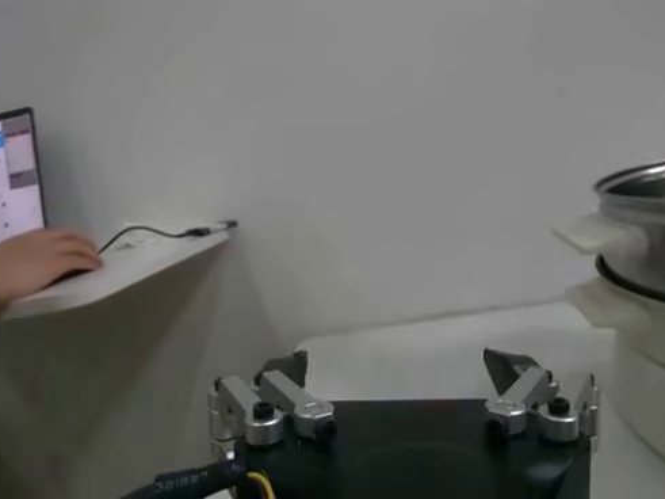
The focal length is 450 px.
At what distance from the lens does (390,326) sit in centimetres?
74.0

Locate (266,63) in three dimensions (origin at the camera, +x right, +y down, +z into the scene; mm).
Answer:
(-100, -286, 697)

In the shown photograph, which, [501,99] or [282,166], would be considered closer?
[501,99]

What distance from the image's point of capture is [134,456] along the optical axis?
92.9 cm

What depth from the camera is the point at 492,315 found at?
2.256 ft

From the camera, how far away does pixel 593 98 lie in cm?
61.0

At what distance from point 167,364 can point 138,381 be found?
0.247 ft

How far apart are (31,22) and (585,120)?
881 millimetres

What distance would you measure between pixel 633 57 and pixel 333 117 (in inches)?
17.27

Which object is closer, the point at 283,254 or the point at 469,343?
the point at 469,343

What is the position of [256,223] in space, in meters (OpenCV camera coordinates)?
(-0.125, -0.044, 0.761)

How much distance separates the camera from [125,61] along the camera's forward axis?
744 millimetres

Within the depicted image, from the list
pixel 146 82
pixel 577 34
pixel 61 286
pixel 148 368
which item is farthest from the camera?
pixel 148 368

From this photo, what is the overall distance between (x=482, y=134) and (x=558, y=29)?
175mm

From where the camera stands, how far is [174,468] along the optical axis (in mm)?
917

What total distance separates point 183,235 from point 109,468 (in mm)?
577

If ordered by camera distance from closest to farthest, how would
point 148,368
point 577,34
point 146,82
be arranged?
1. point 577,34
2. point 146,82
3. point 148,368

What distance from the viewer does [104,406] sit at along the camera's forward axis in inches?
35.97

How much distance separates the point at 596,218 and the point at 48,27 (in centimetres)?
85.4

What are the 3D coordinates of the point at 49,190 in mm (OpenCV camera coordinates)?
(-495, -103, 828)

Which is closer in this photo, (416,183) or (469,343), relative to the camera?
(469,343)

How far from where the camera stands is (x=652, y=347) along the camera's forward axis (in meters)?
0.31

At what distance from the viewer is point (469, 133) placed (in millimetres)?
657
